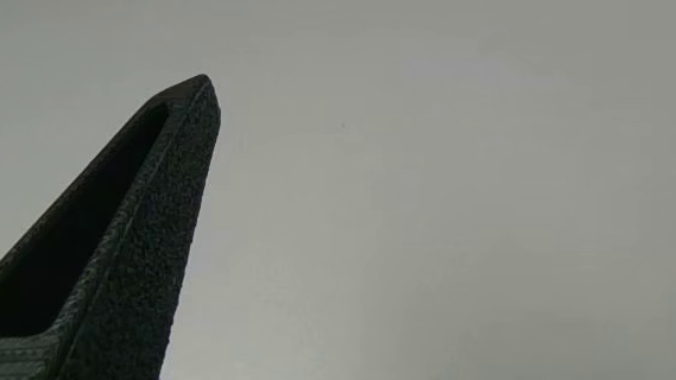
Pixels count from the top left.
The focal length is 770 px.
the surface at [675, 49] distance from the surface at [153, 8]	26 cm.
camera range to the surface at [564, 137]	30 cm.
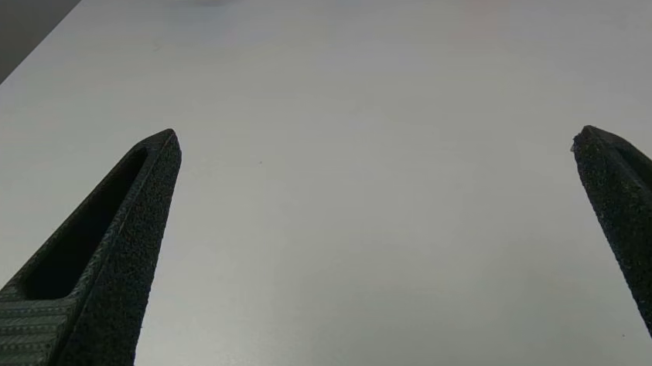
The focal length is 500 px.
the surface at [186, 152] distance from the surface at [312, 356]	17 cm.
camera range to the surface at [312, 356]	23 cm.
